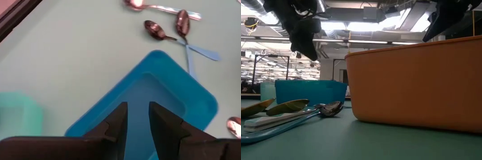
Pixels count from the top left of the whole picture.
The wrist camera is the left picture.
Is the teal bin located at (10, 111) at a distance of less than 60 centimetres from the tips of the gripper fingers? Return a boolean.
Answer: True
